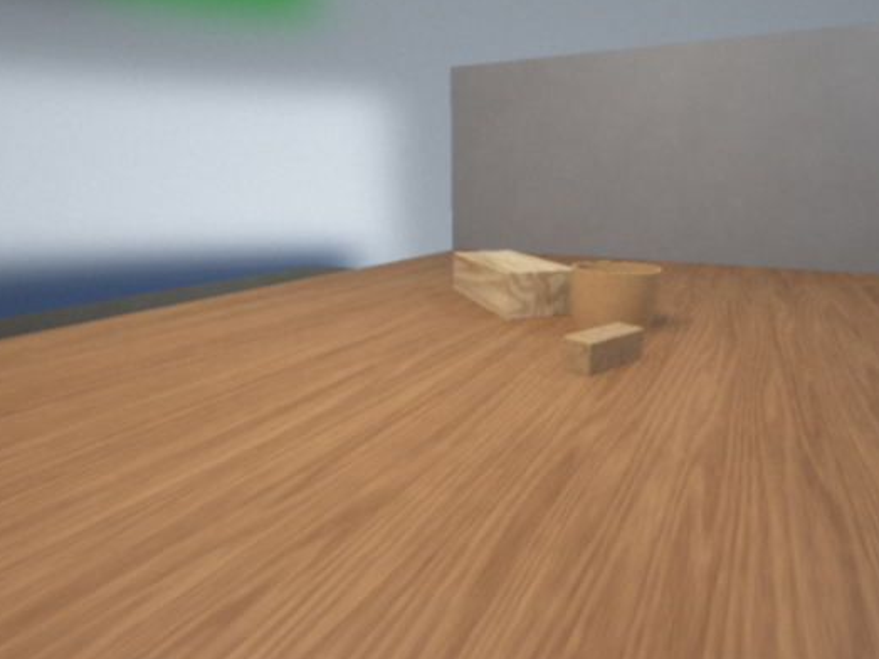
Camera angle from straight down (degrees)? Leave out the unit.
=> 75
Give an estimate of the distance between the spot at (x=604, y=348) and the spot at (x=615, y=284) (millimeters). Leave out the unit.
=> 94
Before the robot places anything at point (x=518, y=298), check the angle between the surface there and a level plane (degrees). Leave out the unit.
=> 90
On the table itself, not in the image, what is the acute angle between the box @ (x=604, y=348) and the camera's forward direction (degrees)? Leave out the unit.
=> 53
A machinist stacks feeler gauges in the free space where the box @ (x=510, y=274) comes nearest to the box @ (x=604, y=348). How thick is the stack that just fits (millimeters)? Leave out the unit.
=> 111
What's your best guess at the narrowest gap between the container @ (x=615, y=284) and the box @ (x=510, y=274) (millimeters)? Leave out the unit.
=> 10
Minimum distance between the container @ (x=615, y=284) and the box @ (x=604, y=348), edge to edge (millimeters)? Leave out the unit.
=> 44
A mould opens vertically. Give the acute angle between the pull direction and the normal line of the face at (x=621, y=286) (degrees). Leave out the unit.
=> 89
